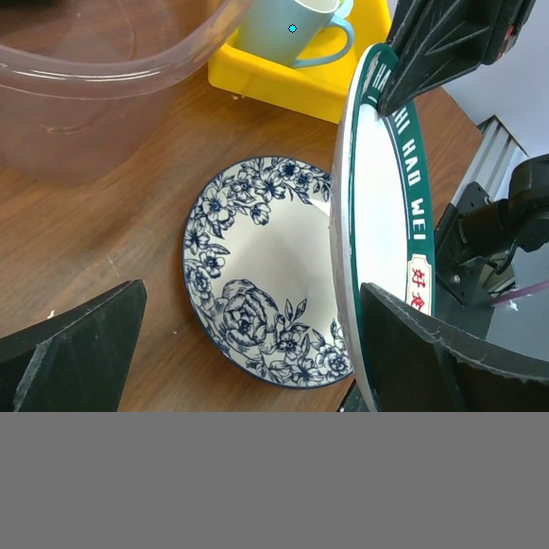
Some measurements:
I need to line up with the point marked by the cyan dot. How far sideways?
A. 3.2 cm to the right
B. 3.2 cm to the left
A. 3.2 cm to the right
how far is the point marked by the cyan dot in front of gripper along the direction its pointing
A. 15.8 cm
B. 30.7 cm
B. 30.7 cm
